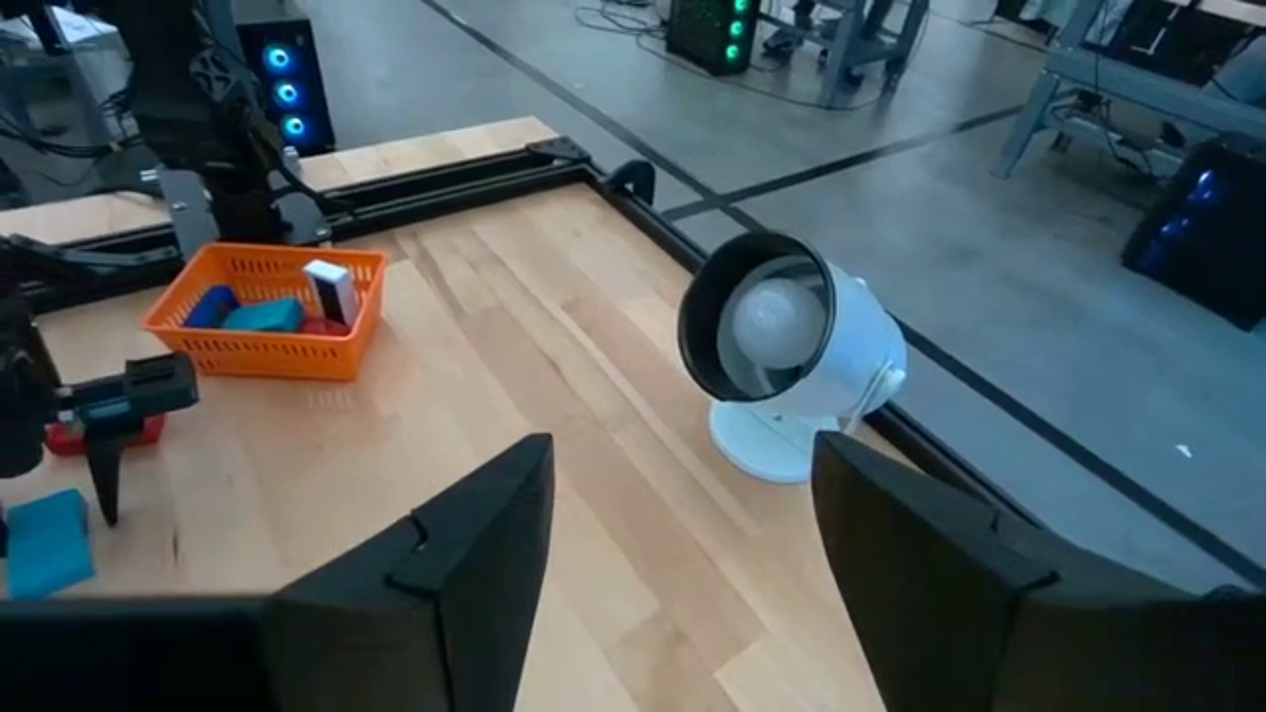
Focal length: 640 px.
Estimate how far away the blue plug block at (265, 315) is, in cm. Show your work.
Physical span: about 6.2 cm
Opposite edges: (228, 315), (301, 315)
Span in pixels = 301 - 228 = 73 px
Distance from the camera = focal length * physical span / span in pixels = 640 * 6.2 / 73 = 54.4 cm
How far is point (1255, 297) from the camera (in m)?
2.16
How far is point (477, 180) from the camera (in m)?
0.75
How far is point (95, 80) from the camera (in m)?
2.33
